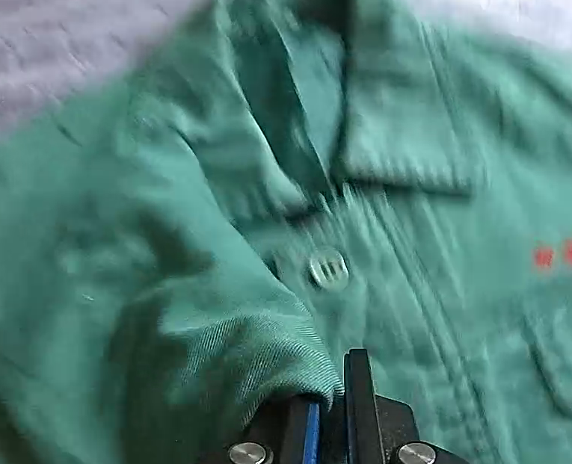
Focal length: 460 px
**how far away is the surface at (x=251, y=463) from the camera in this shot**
It's roughly 7.2 cm from the lens.

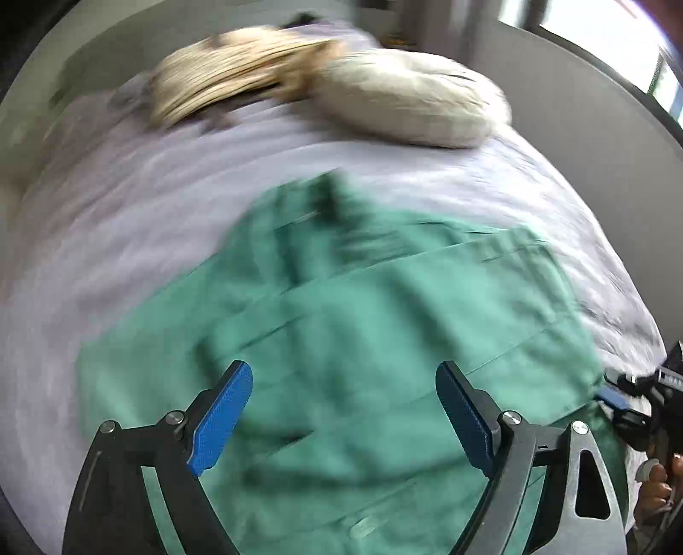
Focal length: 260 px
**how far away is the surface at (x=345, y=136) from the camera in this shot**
It's roughly 35.8 cm from the lens.

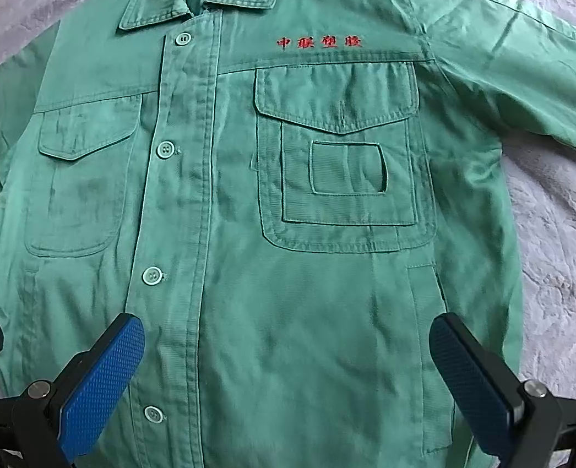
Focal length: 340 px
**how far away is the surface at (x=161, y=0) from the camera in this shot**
It's roughly 28.0 cm from the lens.

